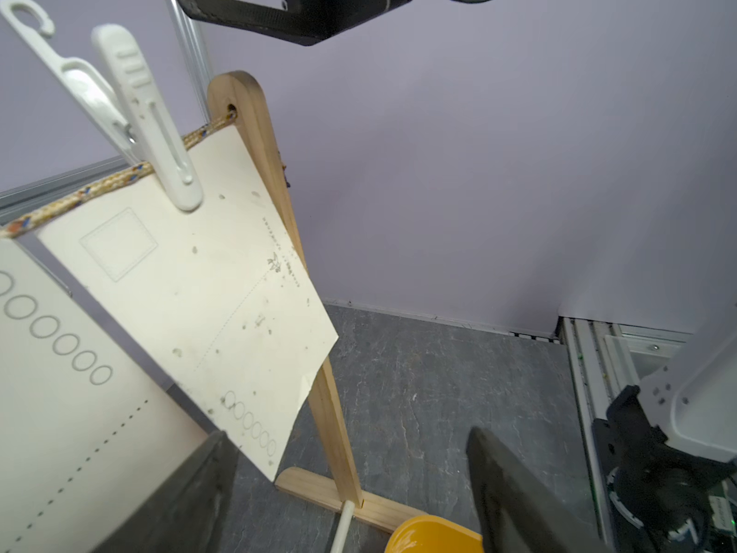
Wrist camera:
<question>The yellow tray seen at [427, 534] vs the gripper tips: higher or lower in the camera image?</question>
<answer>Lower.</answer>
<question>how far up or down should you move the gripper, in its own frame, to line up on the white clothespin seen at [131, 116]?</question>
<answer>Up: 8.4 cm.</answer>
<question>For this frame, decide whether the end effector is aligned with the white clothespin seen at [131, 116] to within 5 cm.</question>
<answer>No.</answer>
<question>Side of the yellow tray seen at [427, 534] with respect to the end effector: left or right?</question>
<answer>Right.</answer>
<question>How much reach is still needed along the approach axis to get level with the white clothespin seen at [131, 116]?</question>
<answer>Approximately 5.5 cm.</answer>
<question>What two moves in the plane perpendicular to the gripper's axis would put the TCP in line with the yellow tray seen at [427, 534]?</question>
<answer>Right: 9.1 cm, down: 30.0 cm.</answer>
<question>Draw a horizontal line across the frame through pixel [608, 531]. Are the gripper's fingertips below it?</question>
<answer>No.</answer>
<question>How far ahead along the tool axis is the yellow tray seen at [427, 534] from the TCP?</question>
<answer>Approximately 11.7 cm.</answer>
